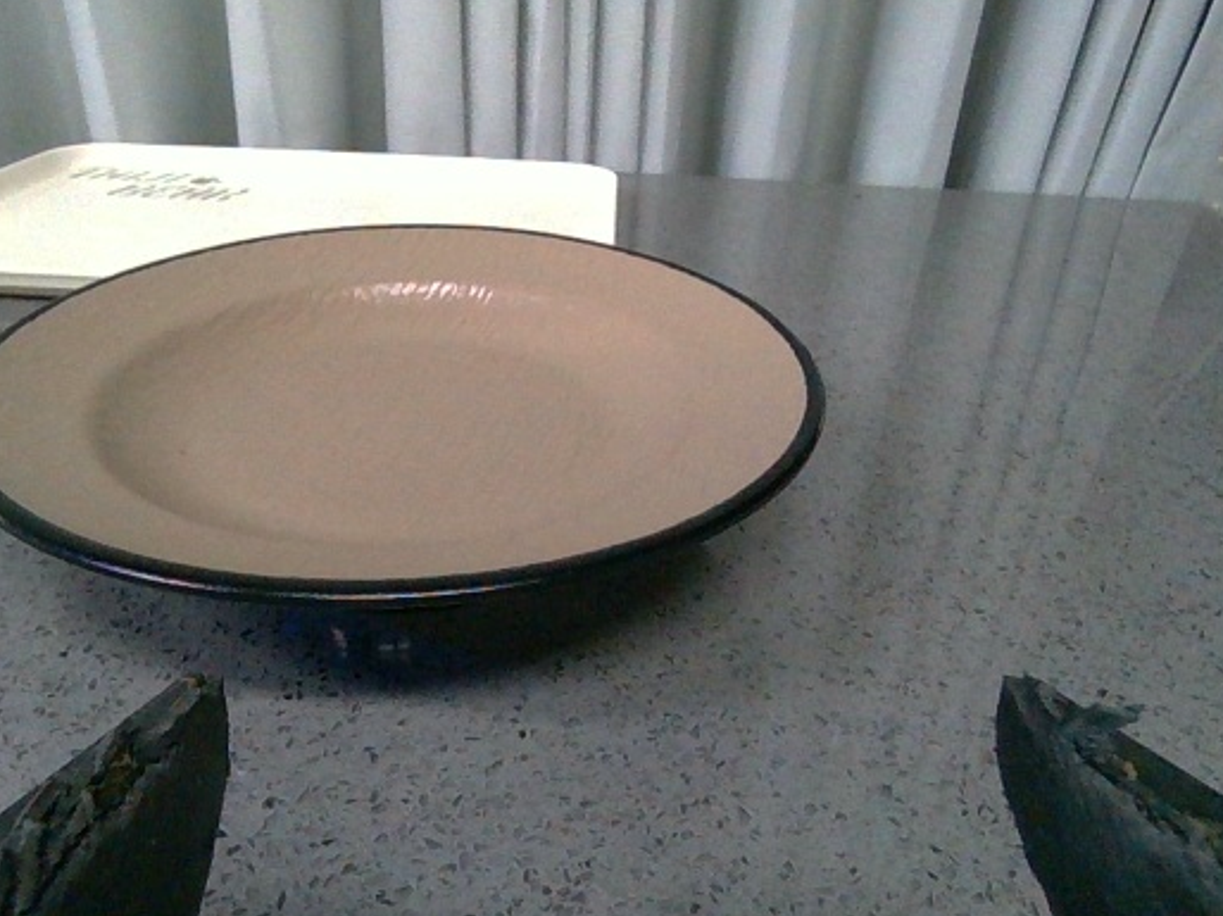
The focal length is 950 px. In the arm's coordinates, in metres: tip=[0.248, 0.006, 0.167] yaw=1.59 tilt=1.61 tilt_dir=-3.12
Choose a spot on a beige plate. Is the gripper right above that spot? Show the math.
Beige plate: at (389, 417)
Where the gripper would land: below the image
Offset right in the image ≈ -0.047 m
Offset up in the image ≈ 0.190 m
Image right, in the arm's axes = (cos(yaw), sin(yaw)) = (cos(1.59), sin(1.59)) = (-0.019, 1.000)
Image up, in the arm's axes = (-sin(yaw), cos(yaw)) = (-1.000, -0.019)
Move = offset right × image right + offset up × image up = -0.047 × (-0.019, 1.000) + 0.190 × (-1.000, -0.019) = (-0.189, -0.051) m
Goal = tip + move = (0.248, 0.006) + (-0.189, -0.051) = (0.059, -0.045) m
Length of the move = √((-0.189)² + (-0.051)²) = 0.196 m
Lined up (within 0.02 m)? 0.196 ≥ 0.02, so no
